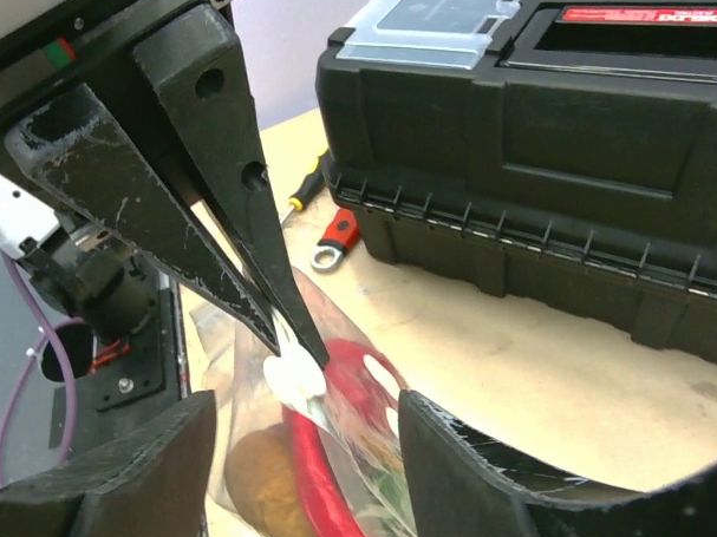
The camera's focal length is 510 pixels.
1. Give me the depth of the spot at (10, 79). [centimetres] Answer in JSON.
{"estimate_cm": 10.1}
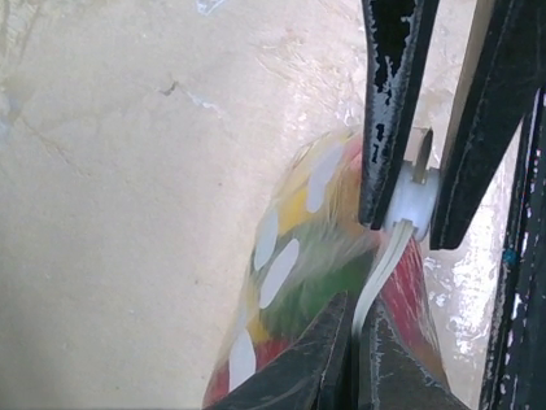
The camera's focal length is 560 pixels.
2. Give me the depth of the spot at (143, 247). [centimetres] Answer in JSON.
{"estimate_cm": 39.6}
